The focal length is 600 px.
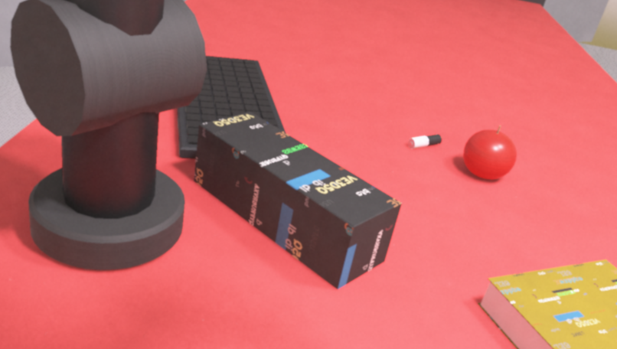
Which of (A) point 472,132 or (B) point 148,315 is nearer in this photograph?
(B) point 148,315

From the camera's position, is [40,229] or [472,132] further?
[472,132]

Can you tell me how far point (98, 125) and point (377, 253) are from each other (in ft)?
0.864

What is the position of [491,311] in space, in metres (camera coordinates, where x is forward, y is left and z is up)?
(0.523, -0.160, -0.119)

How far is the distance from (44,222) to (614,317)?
0.476 m

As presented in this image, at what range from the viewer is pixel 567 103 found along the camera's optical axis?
3.492 ft

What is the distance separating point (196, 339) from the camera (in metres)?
0.445

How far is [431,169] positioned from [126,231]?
1.327 ft

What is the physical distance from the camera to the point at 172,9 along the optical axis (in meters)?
0.458

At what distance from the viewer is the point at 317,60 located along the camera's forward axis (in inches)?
40.59

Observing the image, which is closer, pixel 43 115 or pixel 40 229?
pixel 43 115

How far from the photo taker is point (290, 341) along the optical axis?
1.508 ft

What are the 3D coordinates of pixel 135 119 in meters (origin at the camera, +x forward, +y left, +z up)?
(0.460, 0.132, 0.043)

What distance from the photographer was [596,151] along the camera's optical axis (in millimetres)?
897

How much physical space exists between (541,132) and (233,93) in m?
0.478

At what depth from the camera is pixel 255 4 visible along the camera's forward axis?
1271mm

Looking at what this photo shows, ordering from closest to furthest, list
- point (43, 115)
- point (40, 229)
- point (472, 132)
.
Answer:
point (43, 115) → point (40, 229) → point (472, 132)

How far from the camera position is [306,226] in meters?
0.527

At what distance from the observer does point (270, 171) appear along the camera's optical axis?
541 millimetres

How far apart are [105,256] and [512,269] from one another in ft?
1.253

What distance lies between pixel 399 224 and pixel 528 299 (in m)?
0.161

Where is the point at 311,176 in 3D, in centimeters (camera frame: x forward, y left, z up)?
(54.6, -0.2, -0.2)

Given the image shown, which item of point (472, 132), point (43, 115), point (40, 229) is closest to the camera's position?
point (43, 115)
